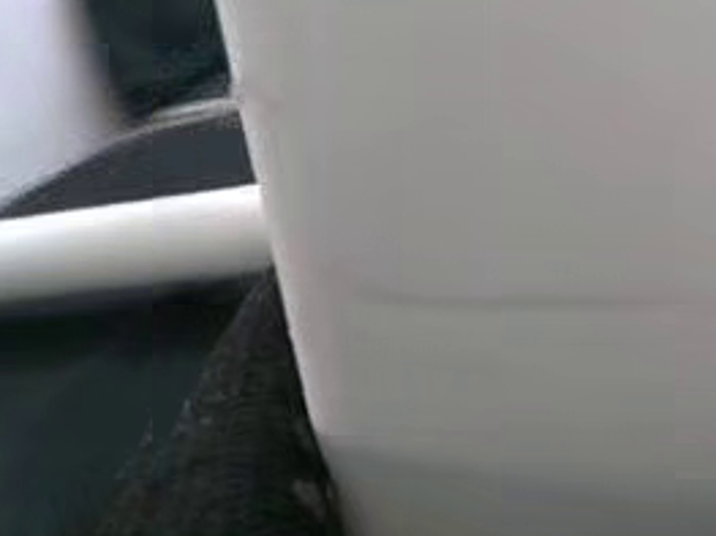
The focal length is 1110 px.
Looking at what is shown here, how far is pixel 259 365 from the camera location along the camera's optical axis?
0.07 m

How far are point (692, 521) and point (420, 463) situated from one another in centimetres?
1.8

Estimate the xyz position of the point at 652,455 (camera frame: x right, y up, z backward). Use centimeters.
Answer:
(1.8, -1.2, -6.6)

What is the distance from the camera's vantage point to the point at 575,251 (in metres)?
0.06

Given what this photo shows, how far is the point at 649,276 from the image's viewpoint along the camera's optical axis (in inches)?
2.42

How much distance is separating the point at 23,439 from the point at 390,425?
33.6cm

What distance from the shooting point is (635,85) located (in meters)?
0.06

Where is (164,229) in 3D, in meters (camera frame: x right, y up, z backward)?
(-0.072, 0.015, -0.435)

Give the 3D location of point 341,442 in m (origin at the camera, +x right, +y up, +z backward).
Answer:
(-0.001, -0.011, -0.069)

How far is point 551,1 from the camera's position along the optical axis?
0.06 meters

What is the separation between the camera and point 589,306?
63mm

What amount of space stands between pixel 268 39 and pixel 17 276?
16.18 inches

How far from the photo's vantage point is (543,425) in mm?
66

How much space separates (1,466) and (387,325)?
332mm

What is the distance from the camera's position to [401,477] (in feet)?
0.23

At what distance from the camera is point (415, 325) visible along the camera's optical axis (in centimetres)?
6.5
